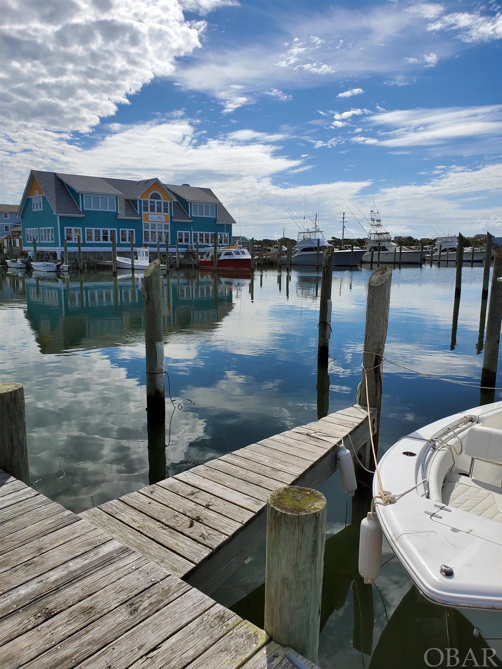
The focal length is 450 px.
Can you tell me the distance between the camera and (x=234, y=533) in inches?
140

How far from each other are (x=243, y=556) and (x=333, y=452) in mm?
1935

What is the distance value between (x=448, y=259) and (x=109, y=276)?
55666mm

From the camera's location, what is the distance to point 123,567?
295cm

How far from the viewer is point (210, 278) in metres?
39.5

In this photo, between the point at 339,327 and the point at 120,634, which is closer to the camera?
the point at 120,634

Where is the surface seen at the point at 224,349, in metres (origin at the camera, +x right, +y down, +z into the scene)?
(-0.75, 0.44, 13.07)

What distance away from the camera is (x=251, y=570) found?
4.41 m

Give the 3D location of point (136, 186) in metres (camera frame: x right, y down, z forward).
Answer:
(-12.45, -16.15, 49.06)

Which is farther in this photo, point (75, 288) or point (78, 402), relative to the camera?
point (75, 288)

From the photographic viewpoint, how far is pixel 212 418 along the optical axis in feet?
25.9

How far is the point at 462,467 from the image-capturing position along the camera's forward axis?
16.3 ft

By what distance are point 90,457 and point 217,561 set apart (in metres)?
3.70

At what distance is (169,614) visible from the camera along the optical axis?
256cm

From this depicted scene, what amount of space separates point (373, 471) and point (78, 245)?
41726 millimetres

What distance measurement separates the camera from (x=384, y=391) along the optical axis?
31.6ft

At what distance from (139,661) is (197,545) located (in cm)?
113

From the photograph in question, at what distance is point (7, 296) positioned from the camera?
25422mm

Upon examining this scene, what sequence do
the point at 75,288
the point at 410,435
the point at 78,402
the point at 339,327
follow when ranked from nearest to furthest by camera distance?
the point at 410,435, the point at 78,402, the point at 339,327, the point at 75,288

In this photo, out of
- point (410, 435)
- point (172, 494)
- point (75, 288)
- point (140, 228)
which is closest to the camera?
point (172, 494)

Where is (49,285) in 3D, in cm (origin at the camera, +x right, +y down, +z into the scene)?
(-1381, -335, 3084)

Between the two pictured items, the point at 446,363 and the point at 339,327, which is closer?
the point at 446,363

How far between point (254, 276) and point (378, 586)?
4169 cm
